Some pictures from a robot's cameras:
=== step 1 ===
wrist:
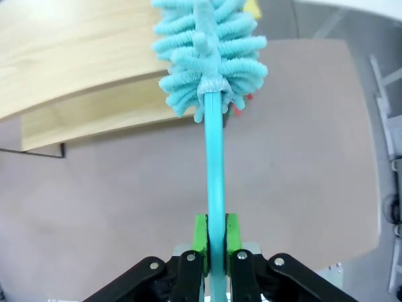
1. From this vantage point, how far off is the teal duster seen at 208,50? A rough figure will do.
Depth: 0.13 meters.
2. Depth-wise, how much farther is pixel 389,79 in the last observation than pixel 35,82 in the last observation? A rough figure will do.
It's 1.10 meters deeper.
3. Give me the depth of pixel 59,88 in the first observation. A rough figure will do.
It's about 0.21 meters away.
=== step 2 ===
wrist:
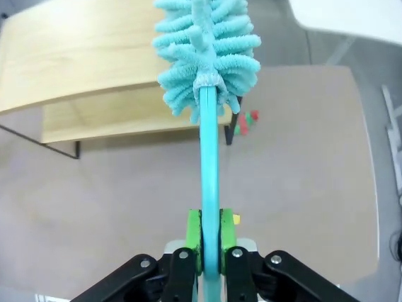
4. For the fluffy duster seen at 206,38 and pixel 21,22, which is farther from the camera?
Pixel 21,22 is further.
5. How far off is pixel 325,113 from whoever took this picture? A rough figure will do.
It's 0.63 meters away.
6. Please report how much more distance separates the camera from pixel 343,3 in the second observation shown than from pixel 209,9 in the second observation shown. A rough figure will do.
0.58 meters more distance.
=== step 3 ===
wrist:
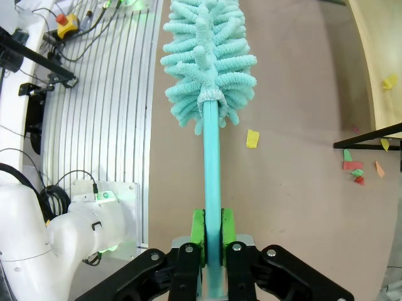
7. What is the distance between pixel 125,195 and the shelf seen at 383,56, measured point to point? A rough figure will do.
About 0.70 meters.
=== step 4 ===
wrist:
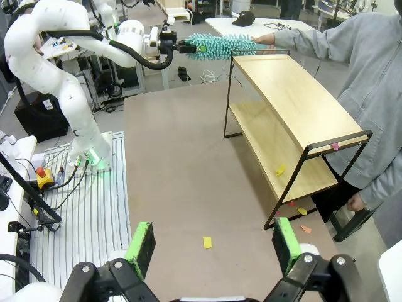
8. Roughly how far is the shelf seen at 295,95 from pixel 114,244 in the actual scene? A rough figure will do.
My estimate is 0.76 meters.
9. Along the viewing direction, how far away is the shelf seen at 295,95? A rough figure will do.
Roughly 0.50 meters.
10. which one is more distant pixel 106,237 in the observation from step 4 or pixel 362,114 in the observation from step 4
Pixel 106,237 in the observation from step 4 is further away.
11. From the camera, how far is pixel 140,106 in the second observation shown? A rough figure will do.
The depth is 0.48 meters.
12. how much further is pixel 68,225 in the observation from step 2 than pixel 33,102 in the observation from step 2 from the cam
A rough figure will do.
Depth difference is 0.30 meters.
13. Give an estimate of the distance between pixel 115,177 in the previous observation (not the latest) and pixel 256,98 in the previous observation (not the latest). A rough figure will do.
Looks like 0.45 meters.
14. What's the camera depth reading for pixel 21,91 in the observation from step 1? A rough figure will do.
0.21 meters from the camera.
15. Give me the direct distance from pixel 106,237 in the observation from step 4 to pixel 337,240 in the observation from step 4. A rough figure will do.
They're about 1.47 meters apart.
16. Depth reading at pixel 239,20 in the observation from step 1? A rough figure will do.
It's about 0.13 meters away.
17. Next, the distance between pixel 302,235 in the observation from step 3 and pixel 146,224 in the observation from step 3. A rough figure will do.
Roughly 0.42 meters.
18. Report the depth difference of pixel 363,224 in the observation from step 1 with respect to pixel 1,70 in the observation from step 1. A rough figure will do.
The gap is 0.31 meters.
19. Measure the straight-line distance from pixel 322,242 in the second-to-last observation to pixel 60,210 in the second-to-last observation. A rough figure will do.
I'd say 0.78 meters.
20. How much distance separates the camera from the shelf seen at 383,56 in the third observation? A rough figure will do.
0.26 meters or so.
